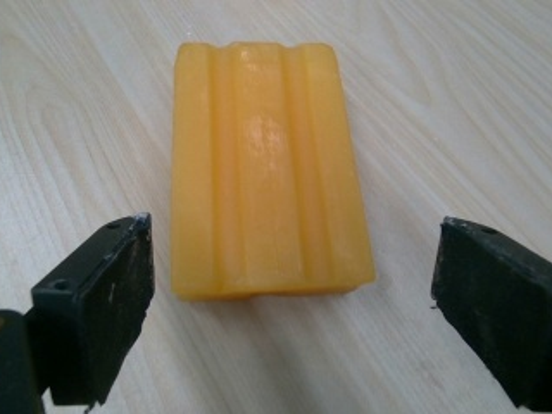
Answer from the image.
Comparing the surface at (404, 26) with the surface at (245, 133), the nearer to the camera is the surface at (245, 133).
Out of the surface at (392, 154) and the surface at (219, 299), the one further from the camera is the surface at (392, 154).
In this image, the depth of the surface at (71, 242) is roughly 0.155 m.
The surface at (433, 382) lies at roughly 0.154 m from the camera.
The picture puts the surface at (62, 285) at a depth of 0.062 m.
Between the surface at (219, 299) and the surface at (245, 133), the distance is 0.064 m.
